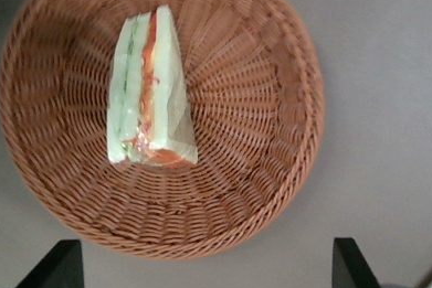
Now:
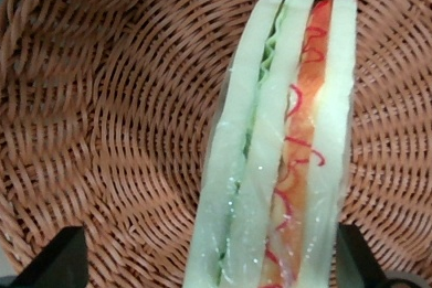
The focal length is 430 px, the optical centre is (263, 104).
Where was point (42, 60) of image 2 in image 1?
[27, 91]
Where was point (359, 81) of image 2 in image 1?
[197, 48]
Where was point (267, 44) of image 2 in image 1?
[128, 43]
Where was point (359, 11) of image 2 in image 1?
[182, 12]
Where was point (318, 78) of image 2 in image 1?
[152, 49]
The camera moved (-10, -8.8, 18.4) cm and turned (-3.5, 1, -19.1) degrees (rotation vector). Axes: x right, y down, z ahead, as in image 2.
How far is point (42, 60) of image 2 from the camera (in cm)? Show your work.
Match in image 1: (27, 91)
Lens distortion: small
Corrected for the turn = (27, 91) rotated by (3.5, -1, 19.1) degrees = (37, -15)
Parallax in y = -15 − 60 = -75 px
Pixels from centre = -15 − 104 = -119 px
Depth = (focal length × move down − pixels from centre × move ahead) / parallax = (430 × (-8.8) − (-119) × 18.4) / (-75) = (-3784 − (-2189.6)) / (-75) = -1594.4 / (-75) = 21.3 cm
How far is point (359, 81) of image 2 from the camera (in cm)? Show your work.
Match in image 1: (197, 48)
Lens distortion: small
Corrected for the turn = (197, 48) rotated by (3.5, -1, 19.1) degrees = (215, 1)
Parallax in x = 215 − 359 = -144 px
Pixels from centre = 215 − 263 = -48 px
Depth = (focal length × move right − pixels from centre × move ahead) / parallax = (430 × (-10) − (-48) × 18.4) / (-144) = (-4300 − (-883.2)) / (-144) = -3416.8 / (-144) = 23.7 cm
